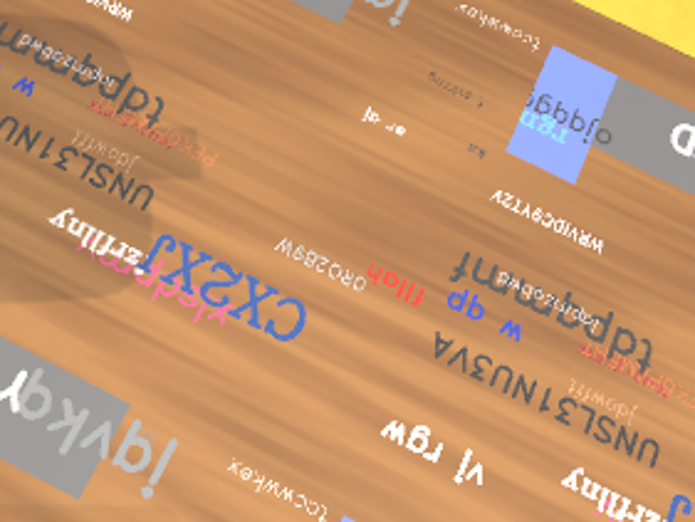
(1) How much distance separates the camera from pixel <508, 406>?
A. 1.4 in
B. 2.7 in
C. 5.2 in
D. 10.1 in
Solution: D. 10.1 in
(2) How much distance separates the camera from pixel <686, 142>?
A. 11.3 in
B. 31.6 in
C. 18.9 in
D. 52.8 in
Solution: A. 11.3 in
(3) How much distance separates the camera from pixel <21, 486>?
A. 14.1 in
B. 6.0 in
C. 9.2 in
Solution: C. 9.2 in
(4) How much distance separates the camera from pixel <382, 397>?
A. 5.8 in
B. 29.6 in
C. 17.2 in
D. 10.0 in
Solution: D. 10.0 in
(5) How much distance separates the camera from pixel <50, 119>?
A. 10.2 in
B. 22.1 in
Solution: A. 10.2 in
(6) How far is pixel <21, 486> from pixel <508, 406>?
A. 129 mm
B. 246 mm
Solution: A. 129 mm
